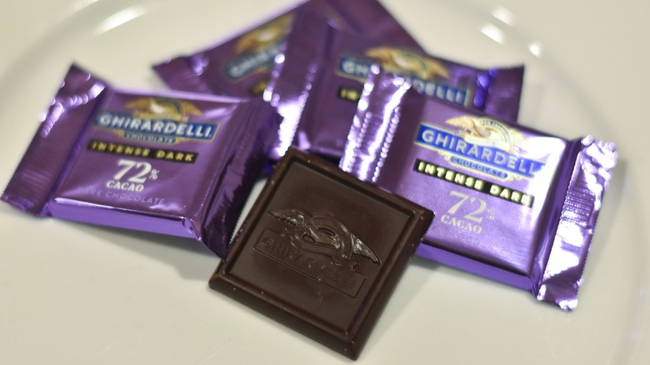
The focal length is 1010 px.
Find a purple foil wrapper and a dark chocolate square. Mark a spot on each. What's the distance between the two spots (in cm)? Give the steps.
Purple foil wrapper: pixel (485, 185), depth ≈ 27.1 cm
Dark chocolate square: pixel (322, 251), depth ≈ 26.0 cm
Difference in the image plane ≈ 4.7 cm
Depth difference = 27.1 - 26.0 = 1.1 cm
Total distance = √(difference in the image plane² + depth difference²) = √(4.7² + 1.1²) = 4.8 cm
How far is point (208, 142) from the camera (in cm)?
27.4
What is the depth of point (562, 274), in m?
0.266
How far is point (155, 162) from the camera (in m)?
0.273
